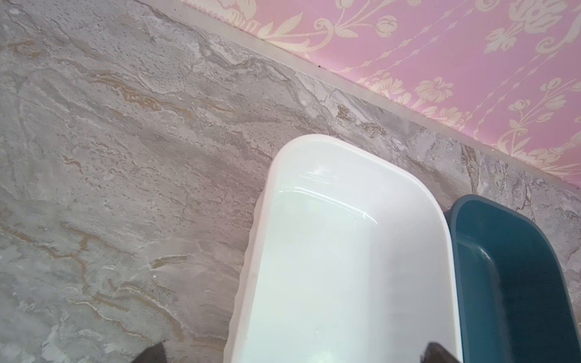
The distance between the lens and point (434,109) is 42 centimeters.
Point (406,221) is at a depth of 25 centimeters.
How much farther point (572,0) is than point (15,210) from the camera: 10 centimeters.
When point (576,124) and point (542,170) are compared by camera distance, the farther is point (542,170).
